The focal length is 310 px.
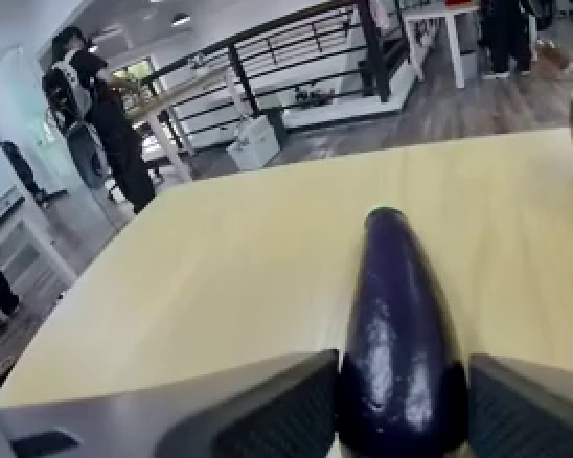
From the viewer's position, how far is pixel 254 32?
2.499 metres

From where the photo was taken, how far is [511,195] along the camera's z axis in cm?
16.2

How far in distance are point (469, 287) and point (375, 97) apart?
2831 mm

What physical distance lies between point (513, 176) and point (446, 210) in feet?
0.183

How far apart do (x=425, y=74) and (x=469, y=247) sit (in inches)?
147.72

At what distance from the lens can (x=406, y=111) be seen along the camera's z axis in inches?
92.32

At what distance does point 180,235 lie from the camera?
1.021 ft

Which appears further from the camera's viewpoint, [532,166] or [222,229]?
[222,229]

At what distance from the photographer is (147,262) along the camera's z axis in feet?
0.999

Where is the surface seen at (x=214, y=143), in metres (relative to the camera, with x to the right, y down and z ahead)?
(-0.811, -0.910, 3.530)

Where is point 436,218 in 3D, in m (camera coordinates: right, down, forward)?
(0.090, -0.005, 0.179)

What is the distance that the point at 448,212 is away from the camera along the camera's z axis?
0.582ft

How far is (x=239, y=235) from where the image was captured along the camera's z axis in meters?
0.265

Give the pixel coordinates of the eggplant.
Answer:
[394, 302]

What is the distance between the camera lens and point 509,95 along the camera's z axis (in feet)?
6.307

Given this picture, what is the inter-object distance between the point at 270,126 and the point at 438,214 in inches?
99.94

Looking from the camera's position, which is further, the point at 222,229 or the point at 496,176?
the point at 222,229
